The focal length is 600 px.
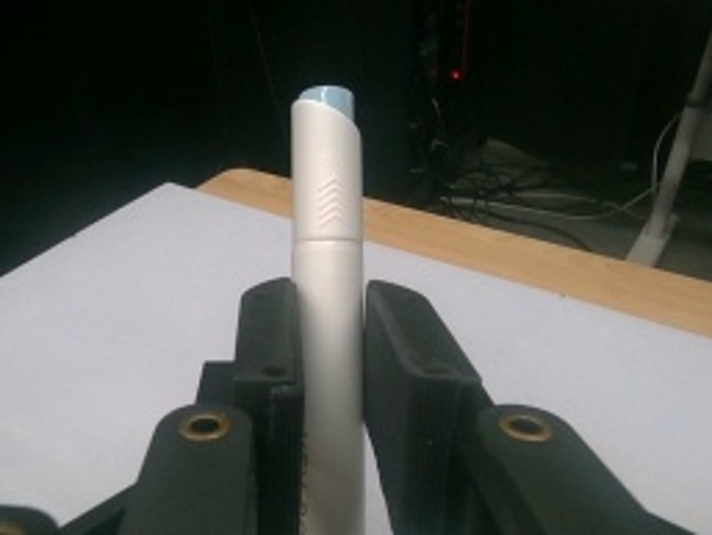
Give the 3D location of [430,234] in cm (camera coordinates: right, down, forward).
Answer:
(6.5, -3.0, 56.1)

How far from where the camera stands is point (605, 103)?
178.9 centimetres

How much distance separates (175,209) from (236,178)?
111 mm

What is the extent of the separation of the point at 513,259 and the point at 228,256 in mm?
238

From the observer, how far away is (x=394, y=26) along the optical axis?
5.273 ft

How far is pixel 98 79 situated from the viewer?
1.049m

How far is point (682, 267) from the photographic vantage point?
1.724 m

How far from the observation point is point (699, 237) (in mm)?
1848

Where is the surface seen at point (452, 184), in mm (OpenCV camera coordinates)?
(311, -274, 2079)

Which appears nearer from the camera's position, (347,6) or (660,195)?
(347,6)

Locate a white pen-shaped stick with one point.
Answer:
(325,334)

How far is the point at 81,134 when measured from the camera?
1.033 meters

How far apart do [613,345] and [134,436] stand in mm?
304

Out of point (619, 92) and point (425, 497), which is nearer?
point (425, 497)

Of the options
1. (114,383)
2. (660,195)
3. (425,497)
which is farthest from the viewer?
(660,195)

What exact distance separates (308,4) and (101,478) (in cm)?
148.4

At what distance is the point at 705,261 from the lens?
1.742 meters

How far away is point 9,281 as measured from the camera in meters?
0.473
